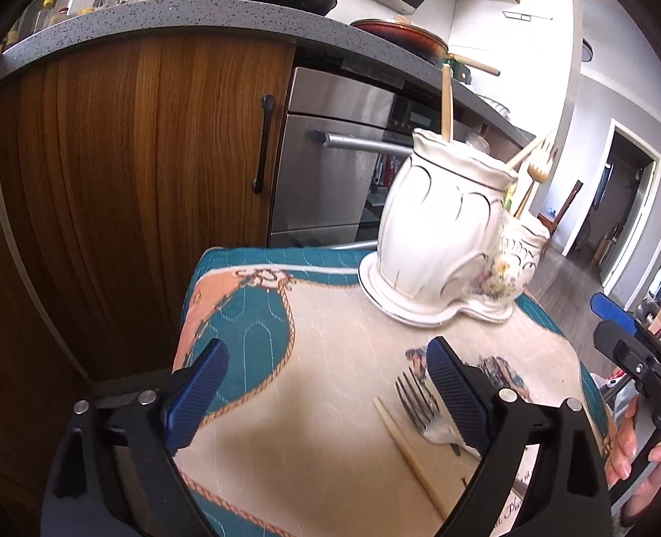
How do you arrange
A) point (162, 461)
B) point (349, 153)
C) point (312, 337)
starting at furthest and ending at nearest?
point (349, 153)
point (312, 337)
point (162, 461)

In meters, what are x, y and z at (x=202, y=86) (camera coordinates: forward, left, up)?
(0.252, 0.163, 0.234)

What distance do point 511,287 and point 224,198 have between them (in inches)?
15.22

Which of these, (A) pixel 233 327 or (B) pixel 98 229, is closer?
(A) pixel 233 327

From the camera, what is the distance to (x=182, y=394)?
68mm

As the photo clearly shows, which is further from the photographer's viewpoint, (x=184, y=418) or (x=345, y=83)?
(x=345, y=83)

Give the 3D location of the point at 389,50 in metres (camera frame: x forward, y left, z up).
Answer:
(0.312, -0.096, 0.350)

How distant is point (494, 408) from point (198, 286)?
0.752 feet

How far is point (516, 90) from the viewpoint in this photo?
73.4 centimetres

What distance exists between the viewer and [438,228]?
0.523 feet

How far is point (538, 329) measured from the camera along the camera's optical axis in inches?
9.96

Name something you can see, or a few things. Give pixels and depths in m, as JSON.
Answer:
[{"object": "small table", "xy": [224, 264], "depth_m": 0.236}, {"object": "loose chopstick", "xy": [408, 454], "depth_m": 0.130}]

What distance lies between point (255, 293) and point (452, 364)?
0.162 meters

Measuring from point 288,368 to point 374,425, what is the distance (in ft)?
0.225

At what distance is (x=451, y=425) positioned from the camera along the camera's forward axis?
14.9 centimetres

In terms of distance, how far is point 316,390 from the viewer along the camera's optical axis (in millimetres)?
158

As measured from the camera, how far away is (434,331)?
0.731 feet

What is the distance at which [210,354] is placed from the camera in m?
0.094
